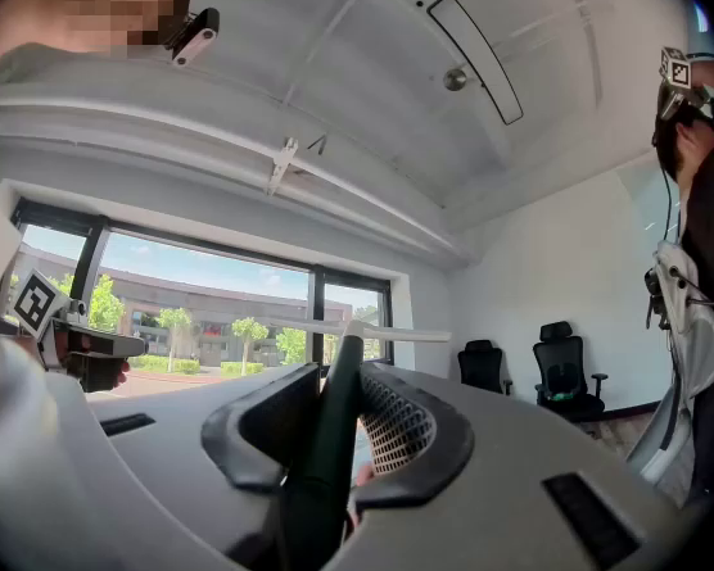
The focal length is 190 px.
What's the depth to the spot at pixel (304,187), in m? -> 1.037 m.
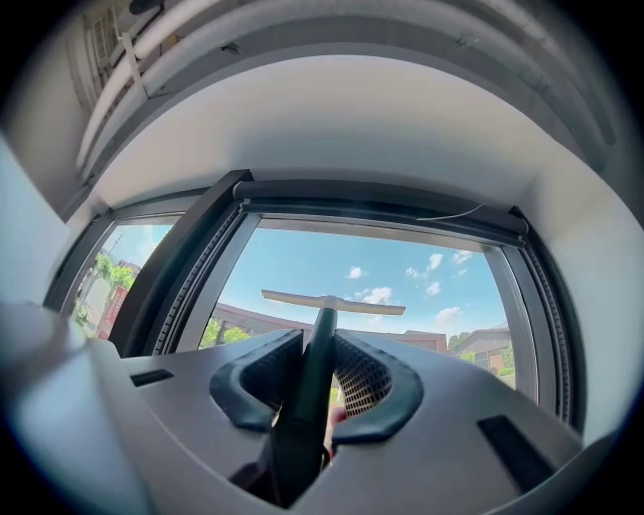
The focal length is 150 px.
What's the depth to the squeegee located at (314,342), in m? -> 0.102 m.
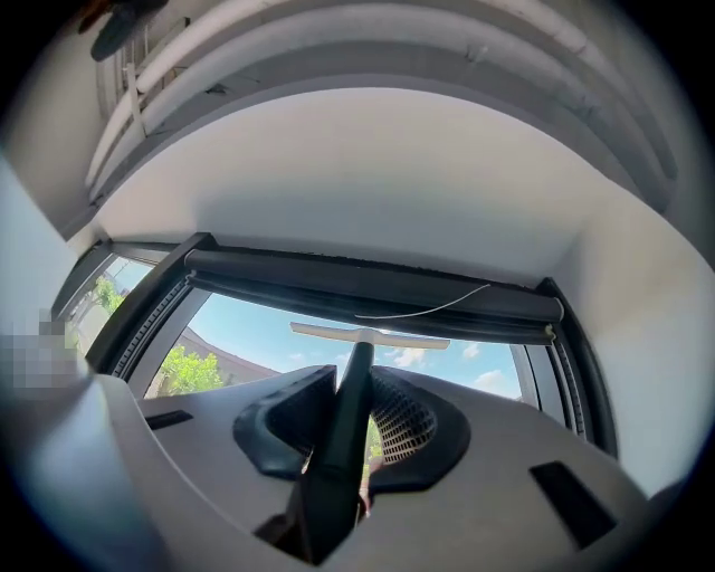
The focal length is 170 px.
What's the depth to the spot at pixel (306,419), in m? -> 0.071 m.
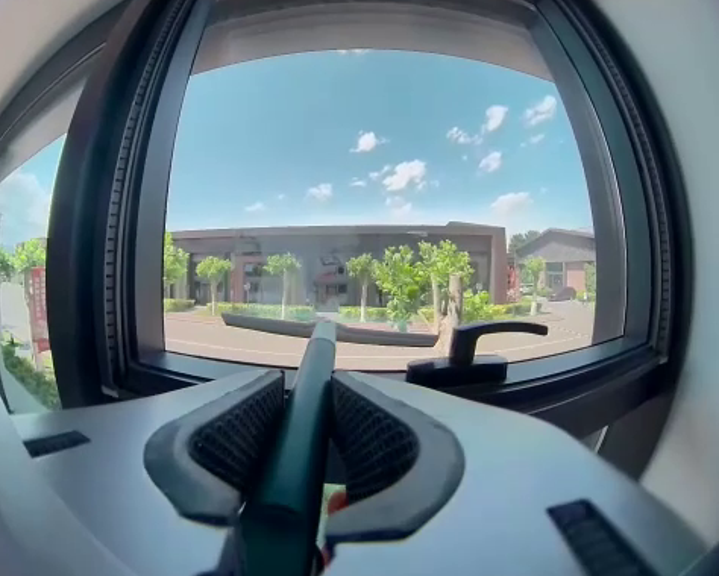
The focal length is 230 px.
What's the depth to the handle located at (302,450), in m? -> 0.079 m.
